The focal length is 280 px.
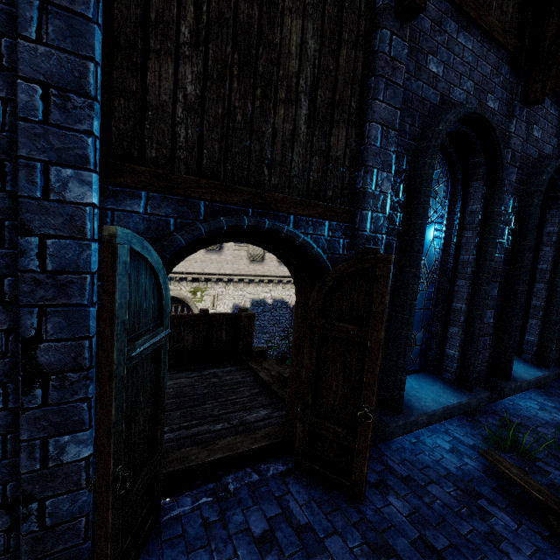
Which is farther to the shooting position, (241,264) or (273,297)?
(273,297)

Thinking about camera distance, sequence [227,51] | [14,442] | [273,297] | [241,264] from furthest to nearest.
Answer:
[273,297] → [241,264] → [227,51] → [14,442]

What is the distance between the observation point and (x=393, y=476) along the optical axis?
3426 mm

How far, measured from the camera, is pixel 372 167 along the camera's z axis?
10.5ft

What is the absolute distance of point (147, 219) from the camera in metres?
2.33

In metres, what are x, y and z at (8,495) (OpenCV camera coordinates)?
(-1.97, 1.57, 2.04)

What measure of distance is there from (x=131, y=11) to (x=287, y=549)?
455cm

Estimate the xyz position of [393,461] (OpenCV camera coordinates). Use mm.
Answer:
(1489, 2386, 3680)

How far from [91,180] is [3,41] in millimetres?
900

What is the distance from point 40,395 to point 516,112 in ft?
23.0

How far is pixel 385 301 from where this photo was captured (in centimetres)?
277

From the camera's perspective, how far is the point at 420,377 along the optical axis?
4758 millimetres

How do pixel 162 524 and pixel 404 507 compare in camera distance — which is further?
pixel 404 507

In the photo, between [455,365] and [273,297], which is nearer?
[455,365]

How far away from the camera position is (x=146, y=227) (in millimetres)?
2334

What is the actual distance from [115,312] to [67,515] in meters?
1.83

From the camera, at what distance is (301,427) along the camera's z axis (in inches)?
131

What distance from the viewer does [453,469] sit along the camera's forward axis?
11.9 ft

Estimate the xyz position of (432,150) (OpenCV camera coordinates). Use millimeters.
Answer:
(1847, -1561, 3387)

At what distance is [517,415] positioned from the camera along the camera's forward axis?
16.9ft

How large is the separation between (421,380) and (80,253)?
4.99 metres

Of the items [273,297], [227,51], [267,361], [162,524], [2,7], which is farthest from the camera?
[273,297]

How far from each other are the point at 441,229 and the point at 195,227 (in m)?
4.16
